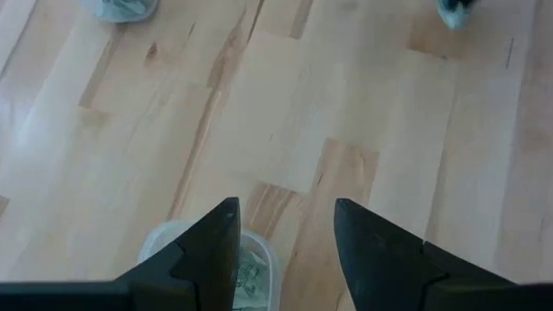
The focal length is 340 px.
Please report the distance between the lens and the point at (471, 5). 10.3 inches
what depth is the point at (49, 126) at 11.3 inches
Distance of the point at (278, 47) from the lens? 11.5 inches
